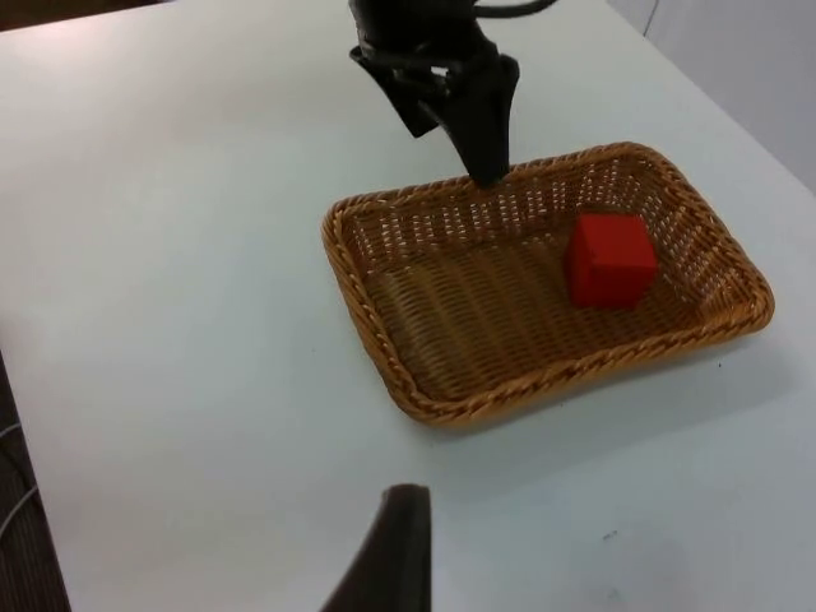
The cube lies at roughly 552 mm from the camera.
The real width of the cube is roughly 67 mm.
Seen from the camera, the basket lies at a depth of 496 mm.
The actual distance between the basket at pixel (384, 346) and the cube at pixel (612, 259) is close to 180 mm.
